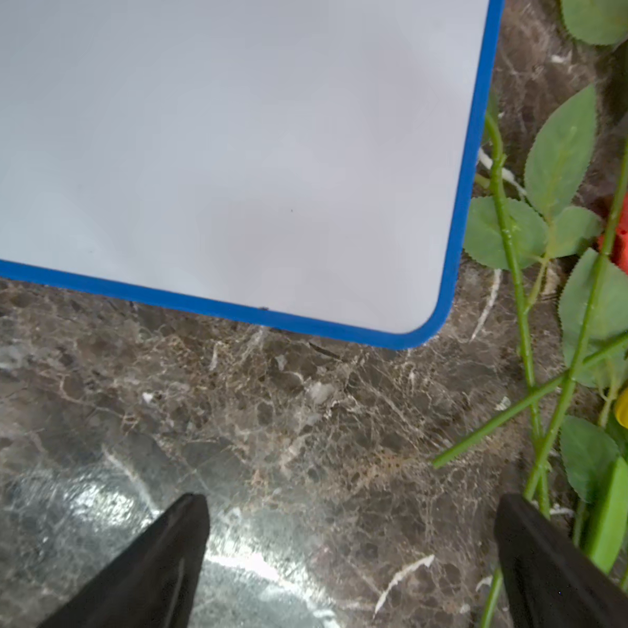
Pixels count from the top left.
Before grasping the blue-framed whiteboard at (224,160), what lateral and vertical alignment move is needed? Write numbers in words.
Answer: forty-six millimetres to the left / seventy-seven millimetres up
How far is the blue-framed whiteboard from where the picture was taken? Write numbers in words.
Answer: one hundred twenty-eight millimetres
